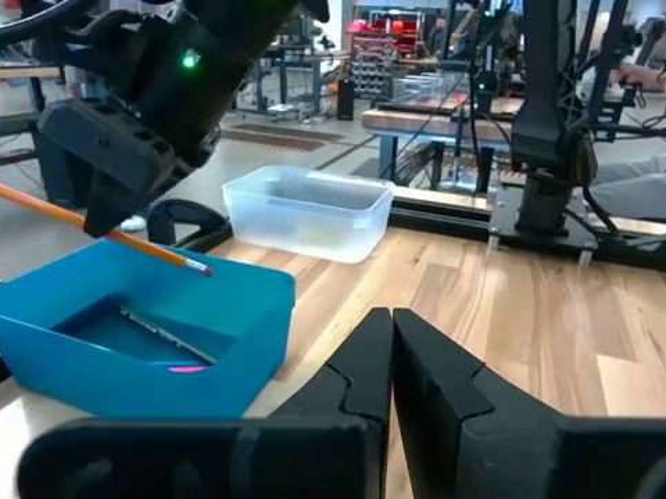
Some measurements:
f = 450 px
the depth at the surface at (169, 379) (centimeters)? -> 25.0 centimetres
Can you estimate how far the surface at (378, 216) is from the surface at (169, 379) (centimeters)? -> 32.9 centimetres
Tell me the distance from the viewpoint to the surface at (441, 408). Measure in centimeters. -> 6.5 centimetres
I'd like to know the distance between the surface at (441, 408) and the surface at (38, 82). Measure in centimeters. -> 439.1 centimetres
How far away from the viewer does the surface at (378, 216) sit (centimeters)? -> 52.6 centimetres
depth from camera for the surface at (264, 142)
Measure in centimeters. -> 454.6 centimetres
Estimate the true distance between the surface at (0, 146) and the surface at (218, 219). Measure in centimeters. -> 370.7 centimetres
